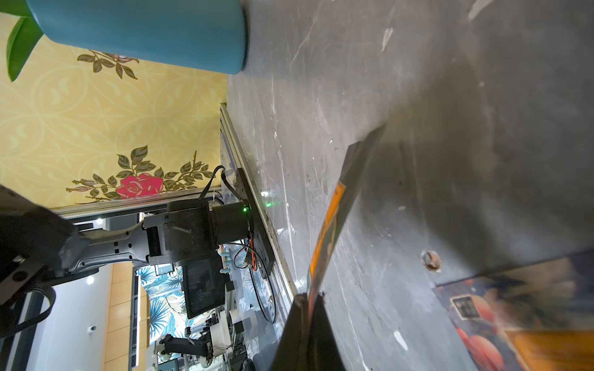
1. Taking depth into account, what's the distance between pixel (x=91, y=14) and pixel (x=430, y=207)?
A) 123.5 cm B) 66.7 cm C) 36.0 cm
C) 36.0 cm
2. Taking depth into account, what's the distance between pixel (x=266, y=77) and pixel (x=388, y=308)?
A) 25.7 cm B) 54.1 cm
A) 25.7 cm
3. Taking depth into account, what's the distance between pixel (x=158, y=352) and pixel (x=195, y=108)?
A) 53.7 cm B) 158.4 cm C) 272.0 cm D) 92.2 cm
D) 92.2 cm
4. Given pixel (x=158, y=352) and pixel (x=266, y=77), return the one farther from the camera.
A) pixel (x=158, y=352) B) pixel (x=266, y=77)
A) pixel (x=158, y=352)
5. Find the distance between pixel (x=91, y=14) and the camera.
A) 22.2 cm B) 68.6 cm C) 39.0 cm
A) 22.2 cm
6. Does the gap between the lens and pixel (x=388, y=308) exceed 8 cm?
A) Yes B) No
A) Yes
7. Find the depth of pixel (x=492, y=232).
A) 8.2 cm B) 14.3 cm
A) 8.2 cm
